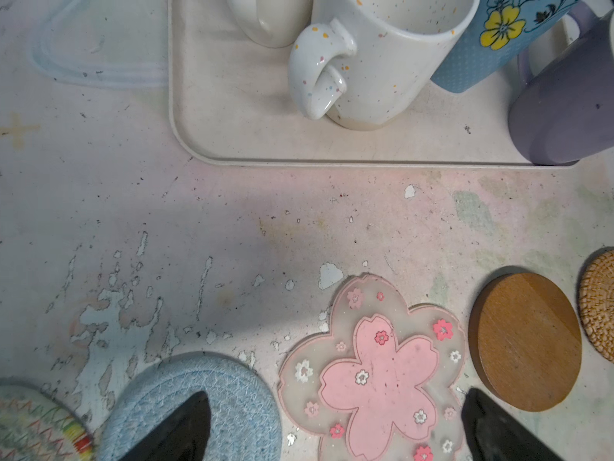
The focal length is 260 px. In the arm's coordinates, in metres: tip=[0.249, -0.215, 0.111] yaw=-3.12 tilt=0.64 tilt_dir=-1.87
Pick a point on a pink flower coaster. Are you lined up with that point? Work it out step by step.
Pink flower coaster: pixel (378, 378)
Spot straight below the gripper: (301, 341)
Error right in the image ~ 0.061 m
Error up in the image ~ -0.028 m
Image right, in the arm's axes = (cos(yaw), sin(yaw)) = (cos(-3.12), sin(-3.12)) = (-1.000, -0.022)
Image up, in the arm's axes = (-sin(yaw), cos(yaw)) = (0.022, -1.000)
Move = error right * image right + error up * image up = 0.061 * (-1.000, -0.022) + (-0.028) * (0.022, -1.000) = (-0.062, 0.027) m
Goal = tip + move = (0.249, -0.215) + (-0.062, 0.027) = (0.187, -0.188) m
Length of the move = sqrt((-0.062)**2 + 0.027**2) = 0.068 m
Lined up (within 0.02 m)? 0.068 >= 0.02, so no
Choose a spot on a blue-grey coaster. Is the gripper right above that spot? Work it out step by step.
Blue-grey coaster: pixel (232, 391)
Spot straight below the gripper: (301, 341)
Error right in the image ~ -0.047 m
Error up in the image ~ -0.027 m
Image right, in the arm's axes = (cos(yaw), sin(yaw)) = (cos(-3.12), sin(-3.12)) = (-1.000, -0.022)
Image up, in the arm's axes = (-sin(yaw), cos(yaw)) = (0.022, -1.000)
Move = error right * image right + error up * image up = -0.047 * (-1.000, -0.022) + (-0.027) * (0.022, -1.000) = (0.046, 0.028) m
Goal = tip + move = (0.249, -0.215) + (0.046, 0.028) = (0.295, -0.187) m
Length of the move = sqrt(0.046**2 + 0.028**2) = 0.054 m
Lined up (within 0.02 m)? 0.054 >= 0.02, so no
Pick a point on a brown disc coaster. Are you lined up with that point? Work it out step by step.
Brown disc coaster: pixel (526, 343)
Spot straight below the gripper: (301, 341)
Error right in the image ~ 0.195 m
Error up in the image ~ -0.008 m
Image right, in the arm's axes = (cos(yaw), sin(yaw)) = (cos(-3.12), sin(-3.12)) = (-1.000, -0.022)
Image up, in the arm's axes = (-sin(yaw), cos(yaw)) = (0.022, -1.000)
Move = error right * image right + error up * image up = 0.195 * (-1.000, -0.022) + (-0.008) * (0.022, -1.000) = (-0.195, 0.004) m
Goal = tip + move = (0.249, -0.215) + (-0.195, 0.004) = (0.054, -0.211) m
Length of the move = sqrt((-0.195)**2 + 0.004**2) = 0.195 m
Lined up (within 0.02 m)? 0.195 >= 0.02, so no
